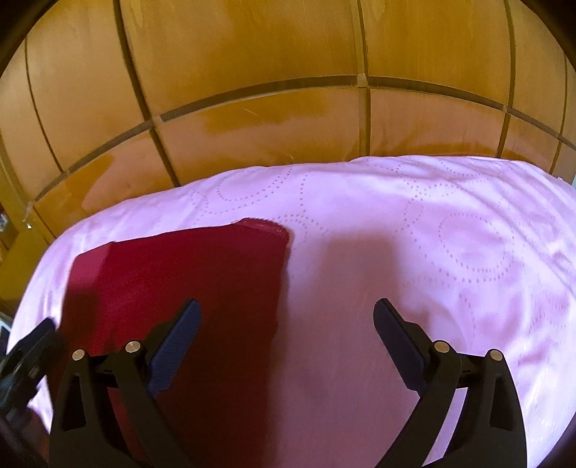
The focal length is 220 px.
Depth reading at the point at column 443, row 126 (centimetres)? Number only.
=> 30.4
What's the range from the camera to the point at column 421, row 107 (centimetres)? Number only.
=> 28.7
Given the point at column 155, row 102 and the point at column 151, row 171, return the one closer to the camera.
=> point at column 155, row 102
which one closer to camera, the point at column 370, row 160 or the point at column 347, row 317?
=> point at column 347, row 317
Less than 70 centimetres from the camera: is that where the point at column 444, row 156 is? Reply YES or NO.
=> YES
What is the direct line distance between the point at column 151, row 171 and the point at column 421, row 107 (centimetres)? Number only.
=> 54.4
